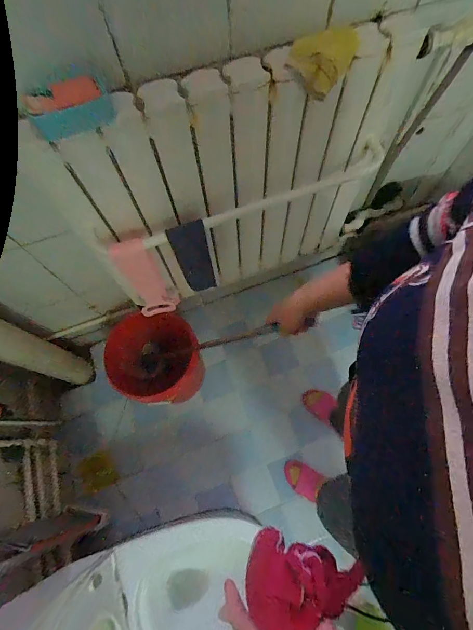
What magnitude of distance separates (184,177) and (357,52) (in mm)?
408

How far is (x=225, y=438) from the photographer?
1395mm

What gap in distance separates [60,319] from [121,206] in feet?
2.345

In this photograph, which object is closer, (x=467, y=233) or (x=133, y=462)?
(x=467, y=233)

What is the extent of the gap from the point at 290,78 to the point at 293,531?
4.579 feet

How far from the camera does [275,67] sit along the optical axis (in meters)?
0.581

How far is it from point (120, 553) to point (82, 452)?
1.422 ft

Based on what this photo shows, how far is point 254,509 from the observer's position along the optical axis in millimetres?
1255

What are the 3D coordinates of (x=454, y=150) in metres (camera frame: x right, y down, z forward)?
(0.842, -0.638, 1.225)

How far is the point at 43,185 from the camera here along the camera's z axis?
750 mm

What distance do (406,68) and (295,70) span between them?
294 millimetres

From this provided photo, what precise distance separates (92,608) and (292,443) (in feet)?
2.729

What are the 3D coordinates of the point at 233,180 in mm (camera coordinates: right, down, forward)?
(-7, -309, 725)

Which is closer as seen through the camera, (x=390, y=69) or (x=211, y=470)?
(x=390, y=69)

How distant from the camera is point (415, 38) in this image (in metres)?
0.631

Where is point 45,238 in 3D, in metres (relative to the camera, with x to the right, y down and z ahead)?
(-0.532, -0.212, 0.882)

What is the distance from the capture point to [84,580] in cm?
81.6

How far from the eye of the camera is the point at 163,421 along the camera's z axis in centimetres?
142.7

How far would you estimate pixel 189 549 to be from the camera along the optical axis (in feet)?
3.420

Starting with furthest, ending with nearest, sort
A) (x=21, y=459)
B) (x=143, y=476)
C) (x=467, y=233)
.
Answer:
(x=143, y=476) > (x=21, y=459) > (x=467, y=233)

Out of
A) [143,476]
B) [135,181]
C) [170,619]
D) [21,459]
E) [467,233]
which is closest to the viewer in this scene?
[467,233]

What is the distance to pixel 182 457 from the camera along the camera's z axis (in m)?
1.366

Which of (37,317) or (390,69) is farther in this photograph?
(37,317)
